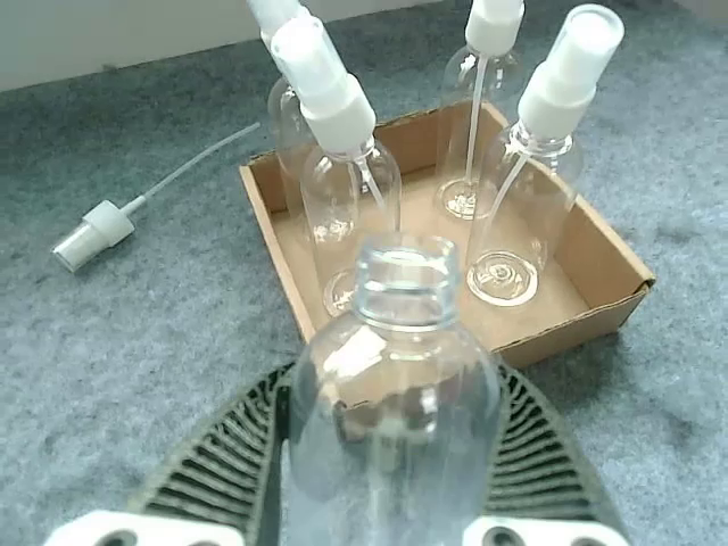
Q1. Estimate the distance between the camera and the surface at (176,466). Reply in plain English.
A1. 8.5 cm.

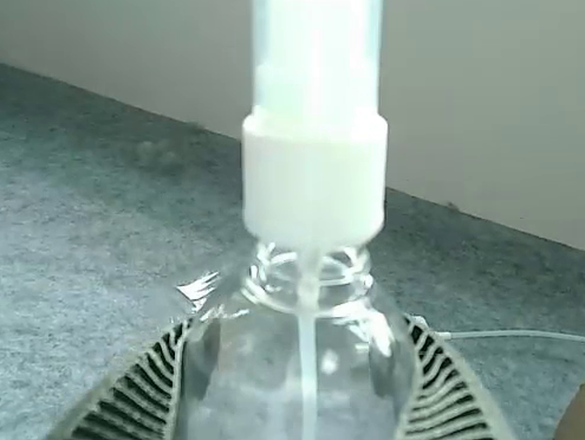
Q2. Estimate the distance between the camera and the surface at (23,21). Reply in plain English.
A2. 53.6 cm.

